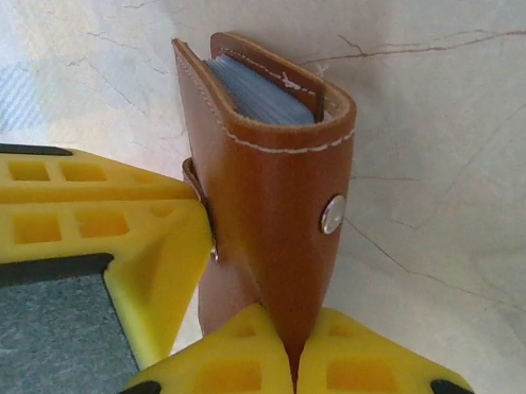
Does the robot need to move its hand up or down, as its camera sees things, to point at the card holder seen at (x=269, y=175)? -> up
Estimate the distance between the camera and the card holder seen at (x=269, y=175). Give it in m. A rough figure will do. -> 0.06
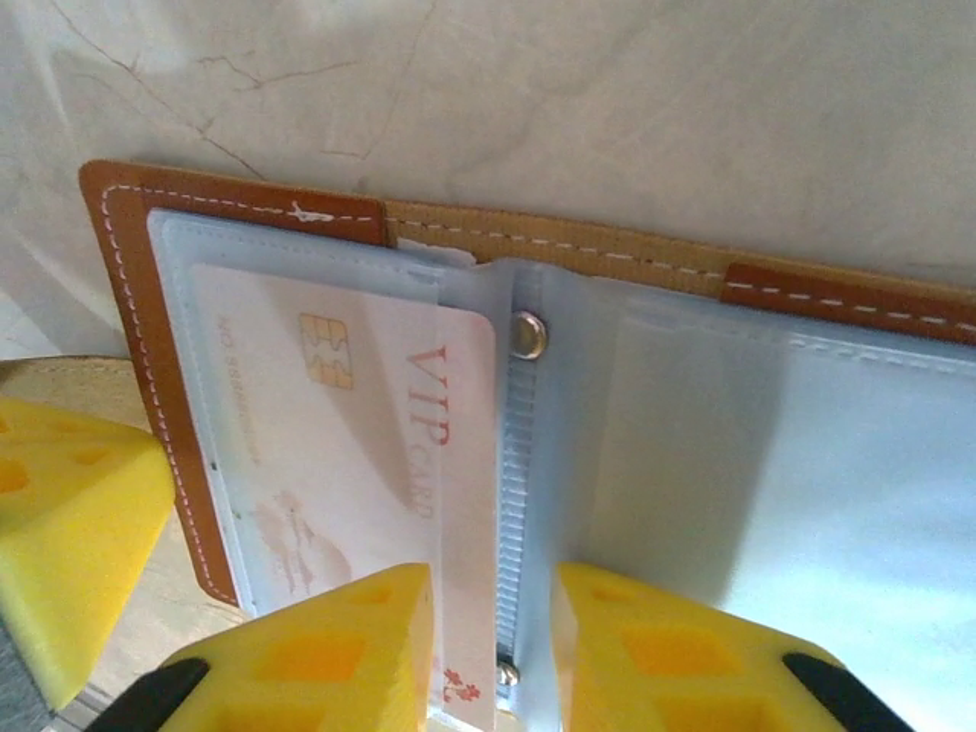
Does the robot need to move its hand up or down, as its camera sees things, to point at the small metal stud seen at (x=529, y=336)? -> up
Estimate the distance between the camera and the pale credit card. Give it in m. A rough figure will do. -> 0.10
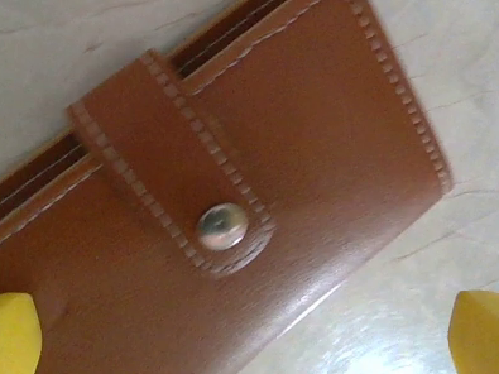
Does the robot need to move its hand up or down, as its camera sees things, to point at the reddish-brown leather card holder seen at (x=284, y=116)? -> up
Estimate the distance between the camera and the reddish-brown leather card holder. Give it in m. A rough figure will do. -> 0.11
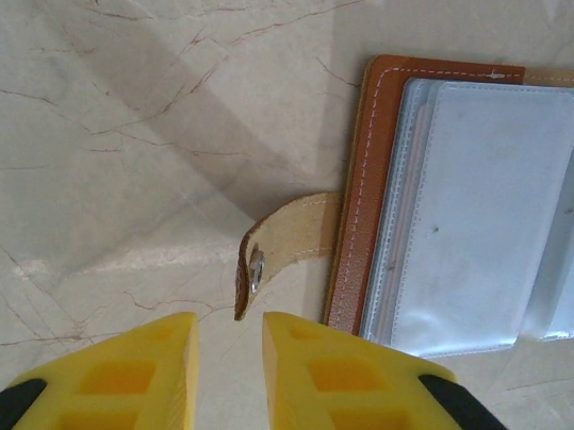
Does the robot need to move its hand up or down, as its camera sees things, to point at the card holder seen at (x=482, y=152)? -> up
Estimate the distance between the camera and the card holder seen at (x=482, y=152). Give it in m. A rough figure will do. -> 0.13
